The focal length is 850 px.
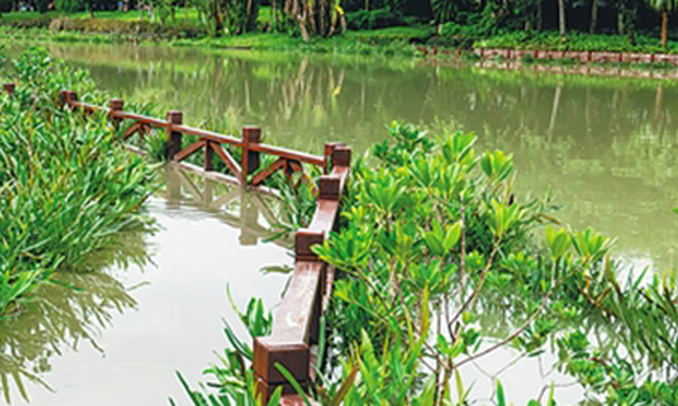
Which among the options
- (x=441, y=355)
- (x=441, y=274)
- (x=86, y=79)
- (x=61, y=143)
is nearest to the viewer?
(x=441, y=274)

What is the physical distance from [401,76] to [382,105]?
6.81m

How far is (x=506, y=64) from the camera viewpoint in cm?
2824

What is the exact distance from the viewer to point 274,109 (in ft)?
53.5

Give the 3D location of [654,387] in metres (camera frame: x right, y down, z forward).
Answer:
(1.21, 0.72, 3.71)

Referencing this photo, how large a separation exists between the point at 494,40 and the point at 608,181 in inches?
866

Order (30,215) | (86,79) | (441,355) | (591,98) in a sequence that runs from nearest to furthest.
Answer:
1. (441,355)
2. (30,215)
3. (86,79)
4. (591,98)

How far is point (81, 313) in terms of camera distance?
5.10 metres

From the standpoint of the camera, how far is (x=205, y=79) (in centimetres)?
2215

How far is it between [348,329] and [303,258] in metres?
1.06

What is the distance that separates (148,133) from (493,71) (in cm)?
1760

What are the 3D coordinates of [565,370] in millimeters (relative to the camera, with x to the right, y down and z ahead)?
(987, 745, 4156)

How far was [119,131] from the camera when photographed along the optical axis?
930cm

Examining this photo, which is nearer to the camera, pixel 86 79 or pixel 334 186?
pixel 334 186

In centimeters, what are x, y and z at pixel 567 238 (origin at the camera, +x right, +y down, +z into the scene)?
(98, 15, 406)

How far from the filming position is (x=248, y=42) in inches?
1417

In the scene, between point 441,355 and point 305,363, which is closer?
point 305,363

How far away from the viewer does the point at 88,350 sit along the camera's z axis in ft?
15.1

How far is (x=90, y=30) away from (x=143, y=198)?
38355 mm

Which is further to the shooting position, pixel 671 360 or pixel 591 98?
pixel 591 98

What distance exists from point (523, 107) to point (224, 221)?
35.6 ft

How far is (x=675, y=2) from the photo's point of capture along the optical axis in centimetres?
2736

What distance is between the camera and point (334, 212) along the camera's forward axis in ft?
17.3
